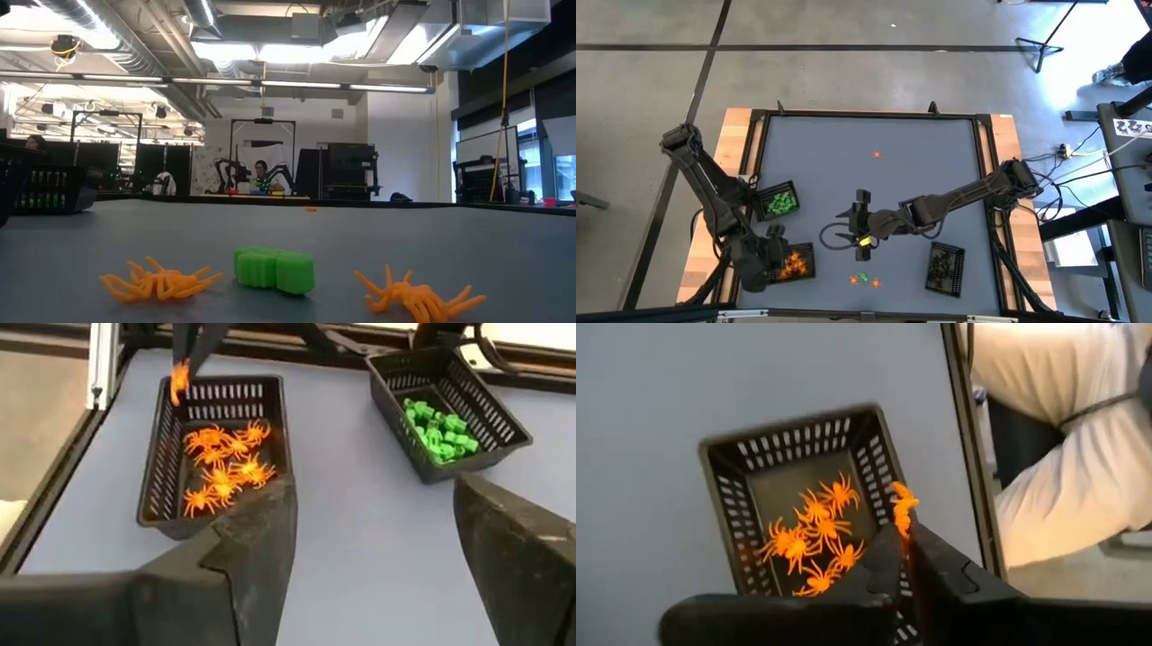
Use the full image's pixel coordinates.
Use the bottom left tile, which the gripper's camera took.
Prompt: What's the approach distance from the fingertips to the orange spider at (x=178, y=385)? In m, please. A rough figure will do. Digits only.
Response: 0.17

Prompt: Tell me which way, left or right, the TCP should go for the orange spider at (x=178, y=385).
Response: left

